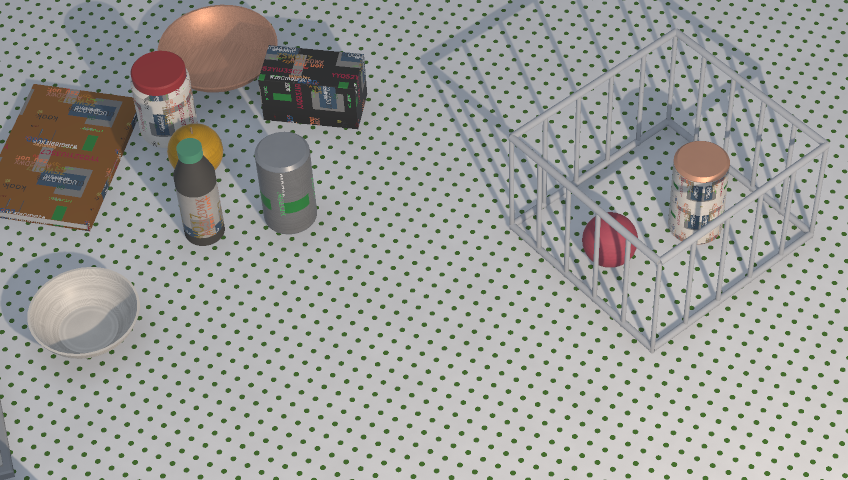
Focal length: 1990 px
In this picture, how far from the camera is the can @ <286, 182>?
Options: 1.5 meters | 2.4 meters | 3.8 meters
2.4 meters
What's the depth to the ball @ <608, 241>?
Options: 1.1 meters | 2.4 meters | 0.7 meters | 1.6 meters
2.4 meters
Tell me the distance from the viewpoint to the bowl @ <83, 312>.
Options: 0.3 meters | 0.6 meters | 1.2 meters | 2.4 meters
2.4 meters
